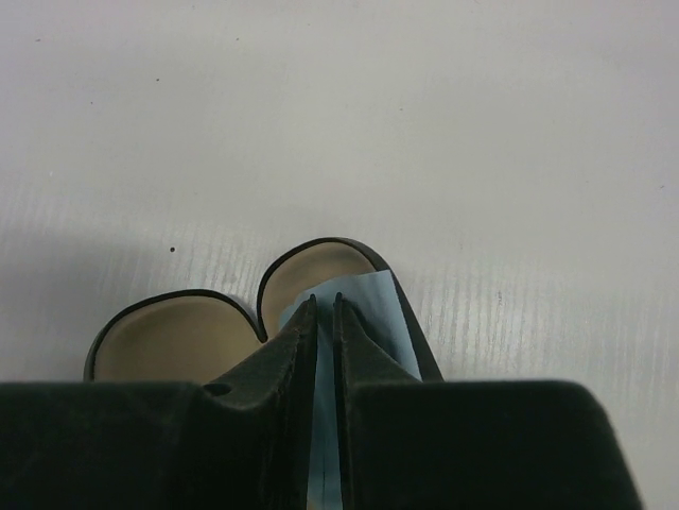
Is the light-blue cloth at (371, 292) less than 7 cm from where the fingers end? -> Yes.
